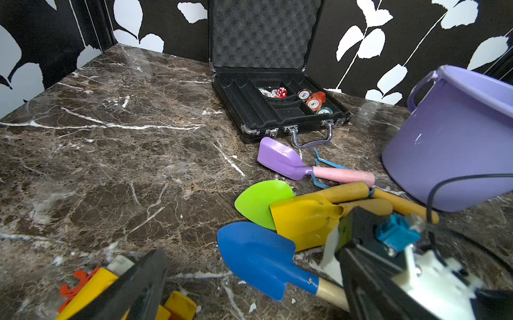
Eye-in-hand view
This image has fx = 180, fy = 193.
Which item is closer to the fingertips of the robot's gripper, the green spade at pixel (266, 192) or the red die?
green spade
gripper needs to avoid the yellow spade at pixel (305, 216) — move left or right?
left
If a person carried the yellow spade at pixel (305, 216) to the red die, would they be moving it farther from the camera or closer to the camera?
farther
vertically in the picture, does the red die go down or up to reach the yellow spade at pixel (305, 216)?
down
